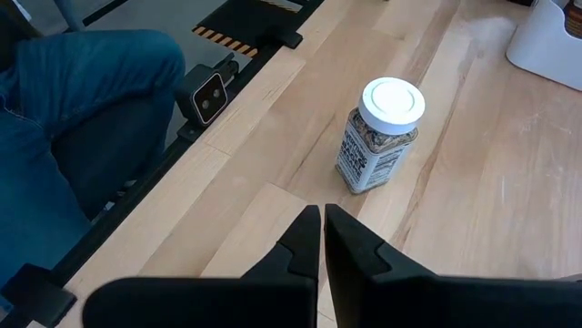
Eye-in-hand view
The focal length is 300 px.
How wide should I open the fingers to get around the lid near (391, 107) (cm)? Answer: around 4.2 cm
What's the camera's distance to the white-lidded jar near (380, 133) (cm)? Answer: around 20.8 cm
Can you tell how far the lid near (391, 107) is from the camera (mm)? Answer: around 201 mm
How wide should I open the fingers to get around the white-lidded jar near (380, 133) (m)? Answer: around 0.052 m
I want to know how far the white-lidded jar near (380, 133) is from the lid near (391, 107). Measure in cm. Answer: around 1.9 cm
